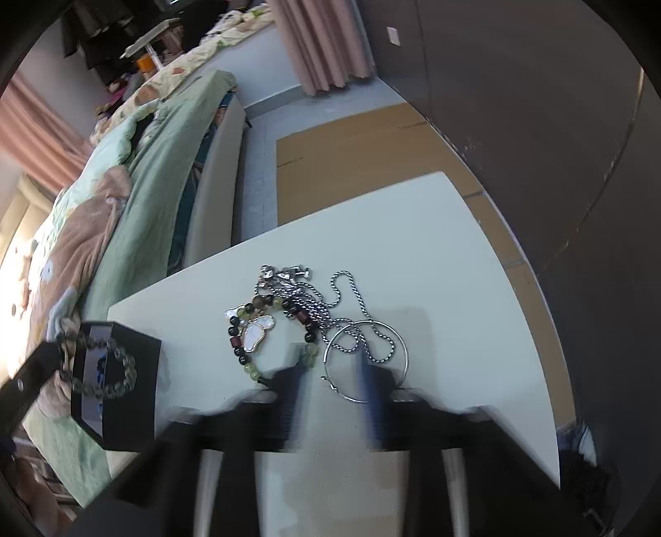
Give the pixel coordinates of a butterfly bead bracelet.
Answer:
(258,335)

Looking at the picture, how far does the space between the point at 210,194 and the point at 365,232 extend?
654 mm

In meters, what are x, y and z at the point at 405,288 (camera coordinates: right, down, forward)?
(0.049, 0.004, 0.159)

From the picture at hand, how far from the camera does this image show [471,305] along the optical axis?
14.1 centimetres

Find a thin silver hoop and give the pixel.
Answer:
(367, 359)

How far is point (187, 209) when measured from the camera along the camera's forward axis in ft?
1.86

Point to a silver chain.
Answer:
(361, 301)

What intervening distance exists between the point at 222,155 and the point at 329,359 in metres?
0.92

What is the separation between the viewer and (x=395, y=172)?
0.80 m

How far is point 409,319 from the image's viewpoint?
15.1 centimetres

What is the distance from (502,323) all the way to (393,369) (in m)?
0.07

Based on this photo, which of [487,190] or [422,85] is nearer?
[487,190]

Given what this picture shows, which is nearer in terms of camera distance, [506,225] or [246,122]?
[506,225]

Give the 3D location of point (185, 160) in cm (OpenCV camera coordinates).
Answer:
(-40.6, -34.2, 56.4)

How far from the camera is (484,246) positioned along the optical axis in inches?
5.95

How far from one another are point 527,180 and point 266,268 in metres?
0.63

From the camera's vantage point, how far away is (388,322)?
0.15 m

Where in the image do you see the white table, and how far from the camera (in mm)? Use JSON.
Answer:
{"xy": [454, 269], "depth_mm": 153}

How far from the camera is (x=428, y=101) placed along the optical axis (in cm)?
76.9

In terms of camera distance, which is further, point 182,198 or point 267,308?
point 182,198

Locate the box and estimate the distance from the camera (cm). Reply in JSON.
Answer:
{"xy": [134, 395], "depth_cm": 15.9}

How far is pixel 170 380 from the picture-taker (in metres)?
0.19
